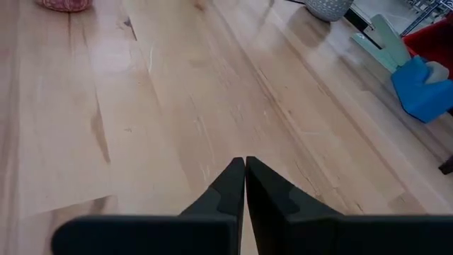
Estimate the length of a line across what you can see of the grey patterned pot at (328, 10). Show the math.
Actual size ≈ 7.7 cm
Edges: (309, 10), (347, 10)
Size in the image = 347 - 309 = 38 px
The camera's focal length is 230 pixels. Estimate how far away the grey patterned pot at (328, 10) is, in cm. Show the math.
Depth = focal length * actual size / size in the image = 230 * 7.7 / 38 = 46.6 cm
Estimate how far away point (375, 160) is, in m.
0.25
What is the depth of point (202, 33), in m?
0.28
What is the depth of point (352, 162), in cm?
23.5
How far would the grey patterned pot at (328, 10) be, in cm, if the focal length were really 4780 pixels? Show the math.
Depth = focal length * actual size / size in the image = 4780 * 7.7 / 38 = 968.6 cm
